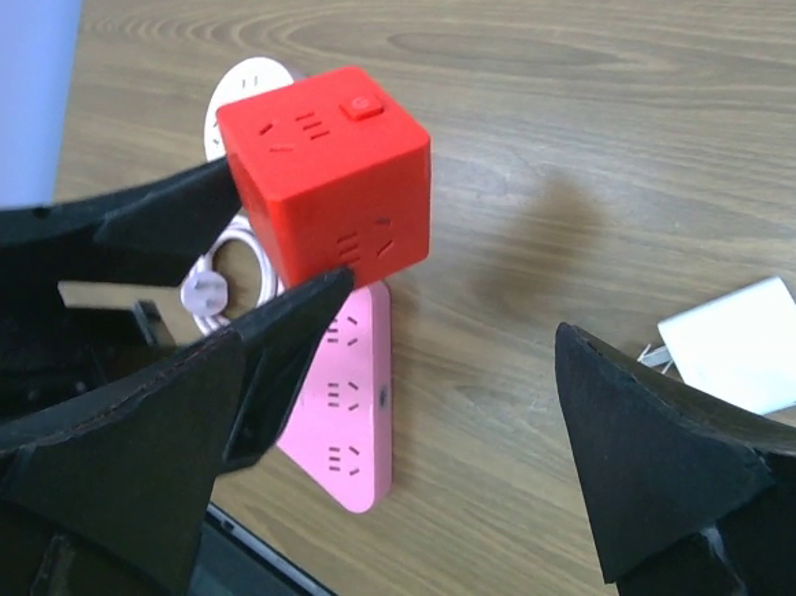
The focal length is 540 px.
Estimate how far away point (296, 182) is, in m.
0.17
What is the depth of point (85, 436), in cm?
8.1
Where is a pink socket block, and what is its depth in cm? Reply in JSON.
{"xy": [336, 437], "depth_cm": 34.9}
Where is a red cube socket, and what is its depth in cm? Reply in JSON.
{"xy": [329, 163], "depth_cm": 17.4}
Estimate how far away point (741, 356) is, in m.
0.24
